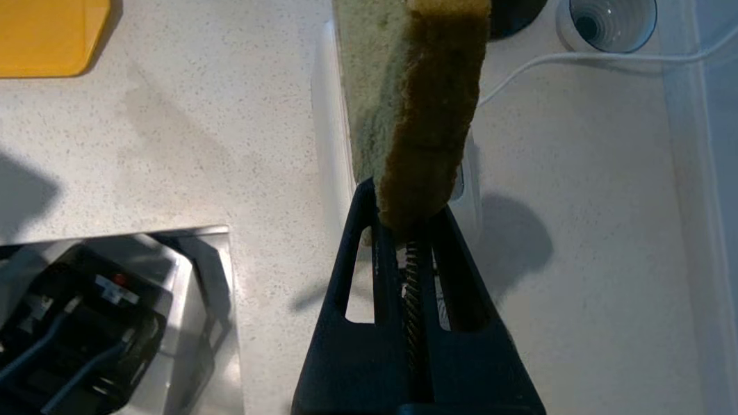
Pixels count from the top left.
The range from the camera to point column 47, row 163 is 47 centimetres.
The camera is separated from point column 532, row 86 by 60 centimetres.
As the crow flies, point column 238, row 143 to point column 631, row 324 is 55 centimetres.
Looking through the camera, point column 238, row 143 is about 52 centimetres away.
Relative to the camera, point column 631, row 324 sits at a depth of 60 centimetres.
